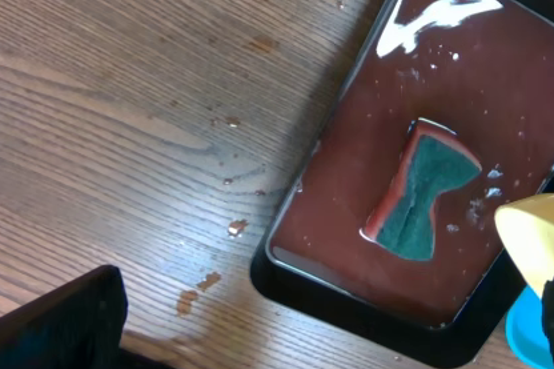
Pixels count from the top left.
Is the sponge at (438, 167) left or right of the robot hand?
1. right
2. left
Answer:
1
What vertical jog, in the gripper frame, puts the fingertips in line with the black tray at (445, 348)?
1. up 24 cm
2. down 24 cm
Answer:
2
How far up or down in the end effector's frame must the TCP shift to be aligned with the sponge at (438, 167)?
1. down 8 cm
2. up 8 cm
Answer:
1
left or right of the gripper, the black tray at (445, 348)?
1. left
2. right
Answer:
2
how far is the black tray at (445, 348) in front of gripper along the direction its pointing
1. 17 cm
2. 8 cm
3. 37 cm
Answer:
1
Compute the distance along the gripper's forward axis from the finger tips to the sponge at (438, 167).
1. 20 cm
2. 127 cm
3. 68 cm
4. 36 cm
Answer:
1
